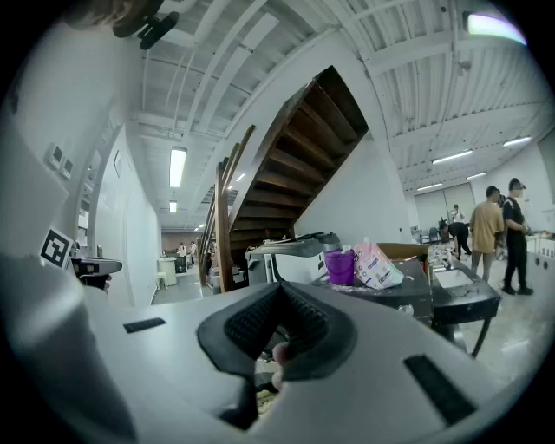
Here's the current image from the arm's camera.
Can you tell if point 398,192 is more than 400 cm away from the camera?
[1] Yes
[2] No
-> [2] No
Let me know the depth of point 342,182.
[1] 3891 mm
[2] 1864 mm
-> [2] 1864 mm
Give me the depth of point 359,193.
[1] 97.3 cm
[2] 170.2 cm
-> [2] 170.2 cm
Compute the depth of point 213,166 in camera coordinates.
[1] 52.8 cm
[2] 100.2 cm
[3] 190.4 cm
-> [3] 190.4 cm
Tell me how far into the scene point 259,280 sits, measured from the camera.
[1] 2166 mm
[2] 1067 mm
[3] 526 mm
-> [2] 1067 mm
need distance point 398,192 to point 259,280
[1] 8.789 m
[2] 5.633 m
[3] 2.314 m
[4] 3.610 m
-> [3] 2.314 m
